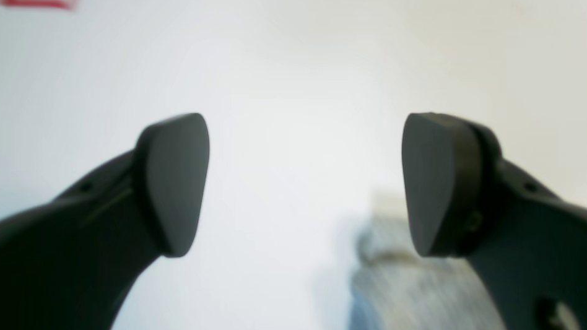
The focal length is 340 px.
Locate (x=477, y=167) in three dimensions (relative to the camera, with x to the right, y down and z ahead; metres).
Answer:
(0.040, 0.001, 0.072)

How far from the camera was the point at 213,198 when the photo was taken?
9.81 inches

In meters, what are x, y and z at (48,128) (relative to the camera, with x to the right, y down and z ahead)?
(-0.199, -0.030, 0.284)

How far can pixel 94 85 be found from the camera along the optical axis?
0.935ft

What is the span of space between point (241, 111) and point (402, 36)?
13.4cm

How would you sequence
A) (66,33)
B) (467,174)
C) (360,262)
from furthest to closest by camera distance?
(66,33), (360,262), (467,174)

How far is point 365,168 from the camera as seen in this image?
0.232 meters

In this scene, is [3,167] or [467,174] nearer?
[467,174]

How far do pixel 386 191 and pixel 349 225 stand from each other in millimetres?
34

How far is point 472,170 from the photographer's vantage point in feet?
0.235

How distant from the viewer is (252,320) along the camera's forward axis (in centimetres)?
22.7

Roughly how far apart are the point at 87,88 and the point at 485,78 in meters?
0.310

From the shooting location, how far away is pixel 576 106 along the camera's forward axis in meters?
0.210

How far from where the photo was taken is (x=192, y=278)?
24.1 centimetres

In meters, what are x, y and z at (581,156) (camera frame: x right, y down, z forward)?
(0.185, -0.005, 0.203)

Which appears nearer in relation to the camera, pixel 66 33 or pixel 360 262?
pixel 360 262

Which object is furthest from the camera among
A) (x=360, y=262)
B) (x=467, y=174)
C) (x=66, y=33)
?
(x=66, y=33)

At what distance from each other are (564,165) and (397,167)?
105 millimetres

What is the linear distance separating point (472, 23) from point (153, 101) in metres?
0.252

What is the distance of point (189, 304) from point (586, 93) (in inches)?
11.99

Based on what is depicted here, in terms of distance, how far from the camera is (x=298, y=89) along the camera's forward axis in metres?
0.253

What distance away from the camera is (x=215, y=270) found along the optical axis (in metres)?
0.239
